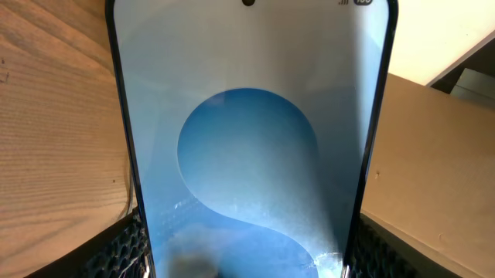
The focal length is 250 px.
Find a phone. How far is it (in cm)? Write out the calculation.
Position in the image: (251, 76)
Opposite edges: (127, 139), (373, 139)
Span in pixels = 373 - 127 = 246 px
Real span ≈ 7.7 cm
Depth = focal length · real span / span in pixels = 250 · 7.7 / 246 = 7.8 cm
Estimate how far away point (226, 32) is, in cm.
6.9
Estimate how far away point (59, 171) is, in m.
0.258
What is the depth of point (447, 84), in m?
0.698
